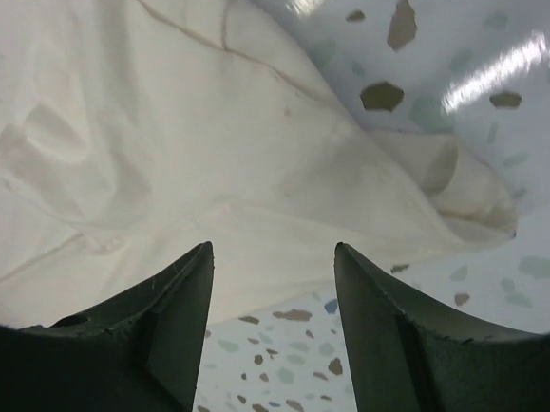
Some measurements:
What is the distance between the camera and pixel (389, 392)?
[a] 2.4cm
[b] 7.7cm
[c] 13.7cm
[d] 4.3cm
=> [b]
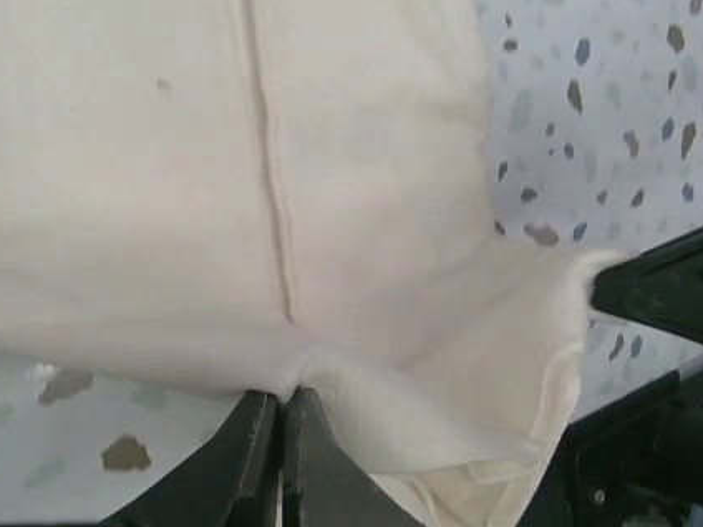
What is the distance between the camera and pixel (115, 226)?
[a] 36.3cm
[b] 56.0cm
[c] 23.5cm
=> [c]
